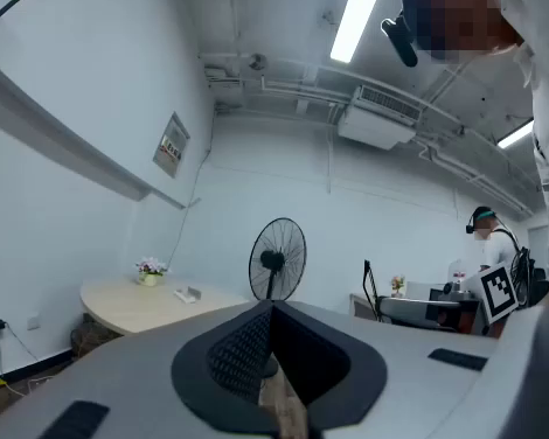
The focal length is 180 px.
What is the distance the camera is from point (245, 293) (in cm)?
210.3

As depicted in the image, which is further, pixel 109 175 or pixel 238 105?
pixel 238 105

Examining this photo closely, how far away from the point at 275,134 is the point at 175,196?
65.64 inches

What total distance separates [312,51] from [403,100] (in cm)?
126.7

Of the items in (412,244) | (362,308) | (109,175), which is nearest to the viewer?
(109,175)

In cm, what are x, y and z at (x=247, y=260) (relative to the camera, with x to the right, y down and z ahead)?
(-34.3, 52.5, 217.8)

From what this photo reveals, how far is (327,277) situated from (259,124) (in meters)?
2.429

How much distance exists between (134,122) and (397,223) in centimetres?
330.3

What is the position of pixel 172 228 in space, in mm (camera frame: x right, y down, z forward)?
(-1267, 119, 2006)

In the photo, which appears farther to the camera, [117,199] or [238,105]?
[238,105]

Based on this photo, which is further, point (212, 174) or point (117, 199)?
point (212, 174)

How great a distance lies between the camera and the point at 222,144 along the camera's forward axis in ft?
7.989

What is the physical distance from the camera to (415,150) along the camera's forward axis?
257.6 cm

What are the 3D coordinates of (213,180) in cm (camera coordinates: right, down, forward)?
(-85.4, -54.3, 233.5)

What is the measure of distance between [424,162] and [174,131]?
396.5 centimetres

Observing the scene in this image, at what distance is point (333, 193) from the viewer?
94.23 inches

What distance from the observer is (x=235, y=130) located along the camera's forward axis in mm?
2480

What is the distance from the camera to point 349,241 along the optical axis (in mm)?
2289

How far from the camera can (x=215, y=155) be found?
94.47 inches

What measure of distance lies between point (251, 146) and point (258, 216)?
3.467ft

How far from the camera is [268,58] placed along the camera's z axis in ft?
4.998

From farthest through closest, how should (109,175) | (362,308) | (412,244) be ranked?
(412,244), (362,308), (109,175)

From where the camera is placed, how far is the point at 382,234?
7.640ft
